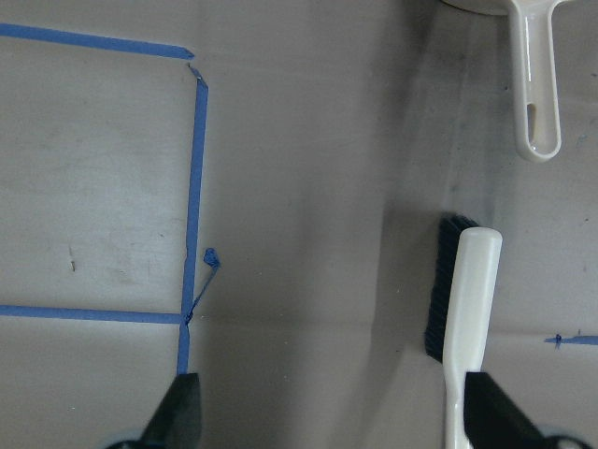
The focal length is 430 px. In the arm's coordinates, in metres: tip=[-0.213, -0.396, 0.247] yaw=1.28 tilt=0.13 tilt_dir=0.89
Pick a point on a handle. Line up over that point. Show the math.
Handle: pixel (478, 252)
Where the gripper would land: (281, 246)
Gap right in the picture ≈ 0.167 m
Gap up in the picture ≈ 0.000 m
Picture right, in the arm's axes = (cos(yaw), sin(yaw)) = (cos(1.28), sin(1.28)) = (0.287, 0.958)
Picture up, in the arm's axes = (-sin(yaw), cos(yaw)) = (-0.958, 0.287)
Move = gap right · picture right + gap up · picture up = 0.167 · (0.287, 0.958) + 0.000 · (-0.958, 0.287) = (0.048, 0.160) m
Goal = tip + move = (-0.213, -0.396) + (0.048, 0.160) = (-0.165, -0.236) m
Length of the move = √(0.048² + 0.160²) = 0.167 m
Lined up before moving (within 0.02 m)? 0.167 ≥ 0.02, so no
